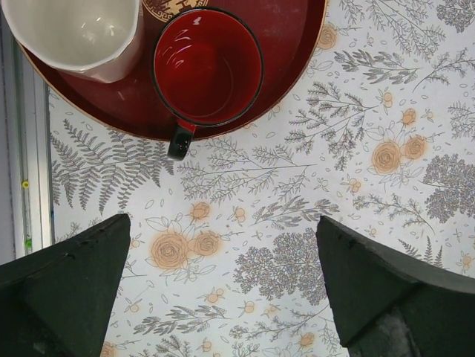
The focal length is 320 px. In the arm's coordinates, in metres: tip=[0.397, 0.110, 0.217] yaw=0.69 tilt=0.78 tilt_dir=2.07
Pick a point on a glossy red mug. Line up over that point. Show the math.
Glossy red mug: at (206, 67)
Spot straight below the gripper: (189, 179)
Offset right in the picture ≈ 0.018 m
Offset up in the picture ≈ 0.114 m
Picture right, in the arm's axes = (cos(yaw), sin(yaw)) = (cos(0.69), sin(0.69)) = (0.771, 0.637)
Picture up, in the arm's axes = (-sin(yaw), cos(yaw)) = (-0.637, 0.771)
Move = offset right · picture right + offset up · picture up = 0.018 · (0.771, 0.637) + 0.114 · (-0.637, 0.771) = (-0.059, 0.099) m
Target = tip + move = (0.397, 0.110) + (-0.059, 0.099) = (0.338, 0.209) m
Length of the move = √((-0.059)² + 0.099²) = 0.115 m
Lined up before moving (within 0.02 m)? 0.115 ≥ 0.02, so no
